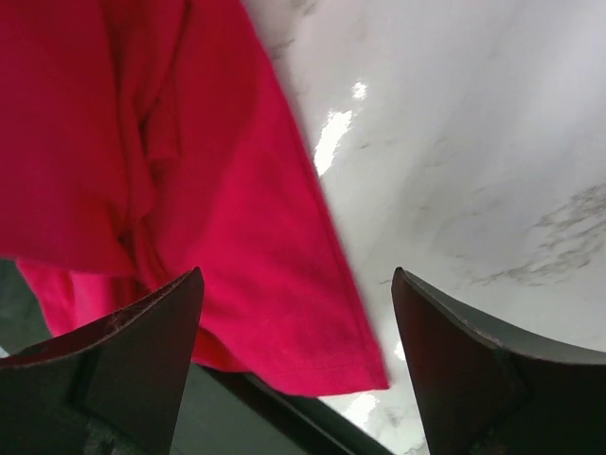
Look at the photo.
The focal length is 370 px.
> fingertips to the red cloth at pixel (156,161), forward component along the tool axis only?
~7.2 cm
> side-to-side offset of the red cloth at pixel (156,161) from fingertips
Left: 7.4 cm
